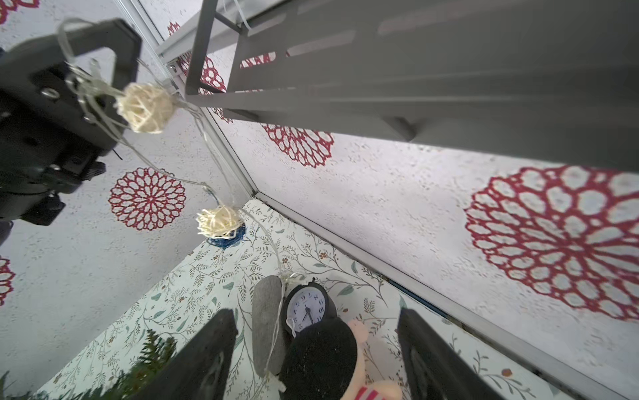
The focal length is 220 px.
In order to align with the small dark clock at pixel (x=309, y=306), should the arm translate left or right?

Left.

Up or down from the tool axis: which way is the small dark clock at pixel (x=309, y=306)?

Down.

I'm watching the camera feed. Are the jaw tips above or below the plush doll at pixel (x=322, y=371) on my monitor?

Above.

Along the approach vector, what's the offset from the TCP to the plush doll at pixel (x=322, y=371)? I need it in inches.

3.3 inches.

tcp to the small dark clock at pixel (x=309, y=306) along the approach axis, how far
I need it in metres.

0.209 metres.

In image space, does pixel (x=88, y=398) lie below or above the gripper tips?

Below.

